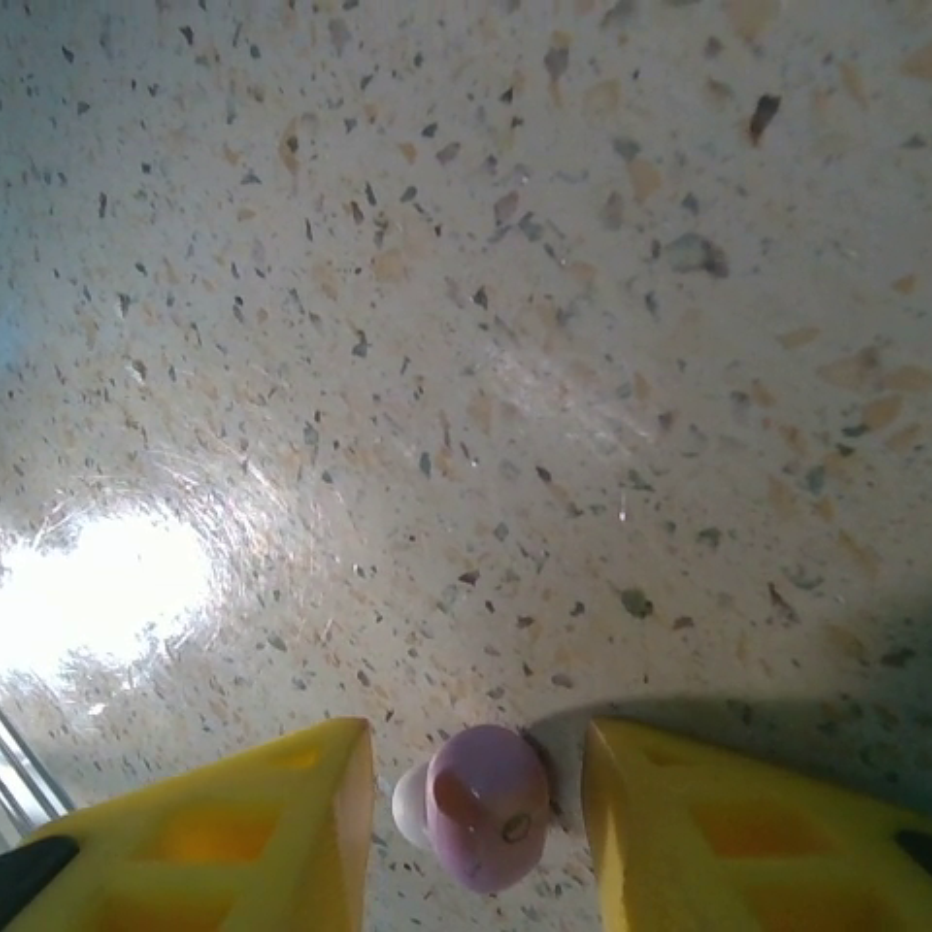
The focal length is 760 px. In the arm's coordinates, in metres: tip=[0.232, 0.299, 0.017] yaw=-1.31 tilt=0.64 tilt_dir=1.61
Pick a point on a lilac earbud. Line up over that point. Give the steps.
Lilac earbud: pixel (472, 804)
Spot straight below the gripper: (480, 756)
Gap right in the image ≈ 0.001 m
Gap up in the image ≈ -0.005 m
Image right, in the arm's axes = (cos(yaw), sin(yaw)) = (cos(-1.31), sin(-1.31)) = (0.258, -0.966)
Image up, in the arm's axes = (-sin(yaw), cos(yaw)) = (0.966, 0.258)
Move = gap right × image right + gap up × image up = 0.001 × (0.258, -0.966) + (-0.005) × (0.966, 0.258) = (-0.005, -0.002) m
Target = tip + move = (0.232, 0.299) + (-0.005, -0.002) = (0.227, 0.297) m
Length of the move = √((-0.005)² + (-0.002)²) = 0.005 m
Lined up before the move (within 0.02 m)? 0.005 < 0.02, so yes
